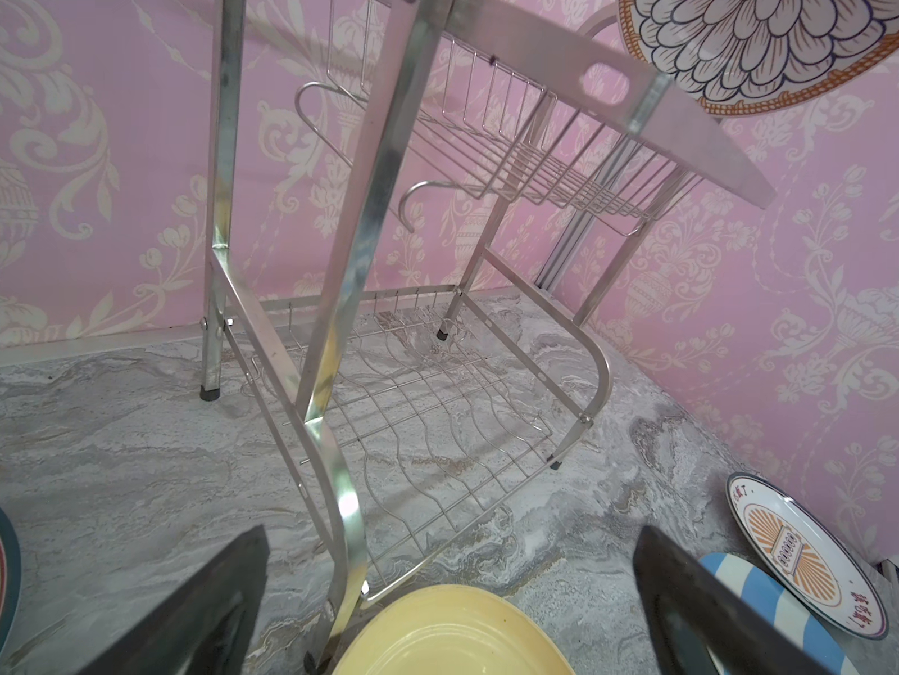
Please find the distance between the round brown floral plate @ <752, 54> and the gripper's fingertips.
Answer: 36.7 cm
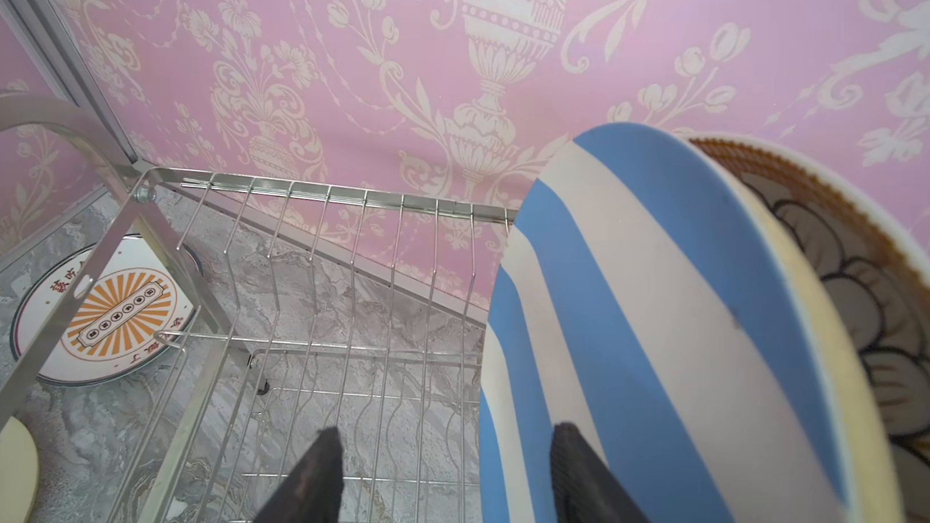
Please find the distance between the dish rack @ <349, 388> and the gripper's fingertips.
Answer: 43.9 cm
